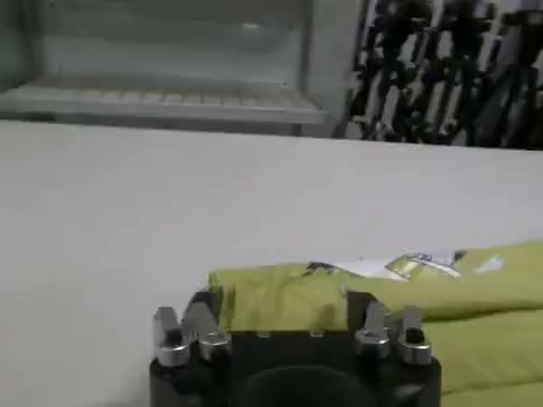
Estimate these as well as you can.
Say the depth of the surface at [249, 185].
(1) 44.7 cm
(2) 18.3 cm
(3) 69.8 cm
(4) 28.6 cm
1
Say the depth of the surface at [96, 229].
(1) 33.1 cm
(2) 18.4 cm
1
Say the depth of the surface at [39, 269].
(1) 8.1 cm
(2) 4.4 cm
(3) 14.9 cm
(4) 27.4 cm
4
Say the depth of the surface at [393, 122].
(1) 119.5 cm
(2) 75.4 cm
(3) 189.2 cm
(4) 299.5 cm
1
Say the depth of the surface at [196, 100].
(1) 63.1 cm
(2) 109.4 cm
2
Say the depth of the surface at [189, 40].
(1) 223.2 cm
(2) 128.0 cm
2
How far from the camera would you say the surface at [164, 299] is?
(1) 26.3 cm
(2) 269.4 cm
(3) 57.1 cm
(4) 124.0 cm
1
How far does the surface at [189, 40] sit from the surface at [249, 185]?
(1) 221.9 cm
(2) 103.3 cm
2
